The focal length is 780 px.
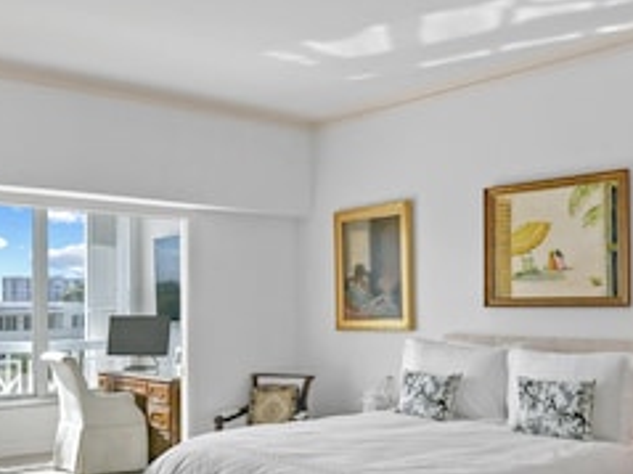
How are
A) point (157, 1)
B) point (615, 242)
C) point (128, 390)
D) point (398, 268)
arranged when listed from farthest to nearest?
point (128, 390), point (398, 268), point (615, 242), point (157, 1)

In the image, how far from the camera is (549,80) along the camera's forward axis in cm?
473

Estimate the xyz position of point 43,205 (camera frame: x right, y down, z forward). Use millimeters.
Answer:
(-1838, -200, 5176)

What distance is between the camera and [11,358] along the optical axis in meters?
7.29

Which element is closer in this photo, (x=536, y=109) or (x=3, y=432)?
(x=536, y=109)

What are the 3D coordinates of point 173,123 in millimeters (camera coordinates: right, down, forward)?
(-995, -767, 5412)

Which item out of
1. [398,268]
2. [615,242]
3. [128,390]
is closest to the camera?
[615,242]

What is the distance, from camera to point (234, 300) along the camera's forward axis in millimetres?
5969

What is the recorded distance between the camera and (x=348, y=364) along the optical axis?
5.85m

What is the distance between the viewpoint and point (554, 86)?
4.70 meters

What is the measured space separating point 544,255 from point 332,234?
1838 millimetres

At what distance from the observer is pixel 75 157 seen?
488 cm

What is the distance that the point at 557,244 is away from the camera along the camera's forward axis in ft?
15.0

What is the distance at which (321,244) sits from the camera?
613cm

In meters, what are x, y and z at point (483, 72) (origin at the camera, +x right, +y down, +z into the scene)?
(1.01, -0.98, 4.91)

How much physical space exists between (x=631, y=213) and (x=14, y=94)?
11.8 ft

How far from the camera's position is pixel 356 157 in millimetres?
5880

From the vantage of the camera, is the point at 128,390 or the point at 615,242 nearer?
the point at 615,242

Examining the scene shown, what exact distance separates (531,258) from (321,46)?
1.74 metres

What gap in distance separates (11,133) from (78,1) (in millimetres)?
1324

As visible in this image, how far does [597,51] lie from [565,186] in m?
0.75

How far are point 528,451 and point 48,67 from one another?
339cm

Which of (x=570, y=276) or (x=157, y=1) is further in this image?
(x=570, y=276)
